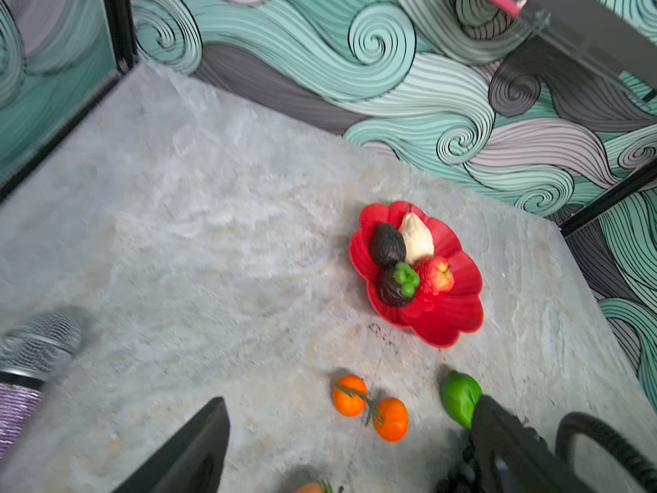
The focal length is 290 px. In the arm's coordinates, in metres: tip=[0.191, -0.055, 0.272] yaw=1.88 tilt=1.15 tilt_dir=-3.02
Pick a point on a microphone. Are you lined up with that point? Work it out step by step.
Microphone: at (29, 348)
Spot straight below the gripper: (247, 457)
Gap right in the picture ~ -0.194 m
Gap up in the picture ~ 0.066 m
Picture right, in the arm's axes = (cos(yaw), sin(yaw)) = (cos(1.88), sin(1.88)) = (-0.304, 0.953)
Picture up, in the arm's axes = (-sin(yaw), cos(yaw)) = (-0.953, -0.304)
Move = gap right * picture right + gap up * picture up = -0.194 * (-0.304, 0.953) + 0.066 * (-0.953, -0.304) = (-0.004, -0.205) m
Target = tip + move = (0.191, -0.055) + (-0.004, -0.205) = (0.187, -0.260) m
Length of the move = sqrt((-0.004)**2 + (-0.205)**2) = 0.205 m
Lined up (within 0.02 m)? 0.205 >= 0.02, so no
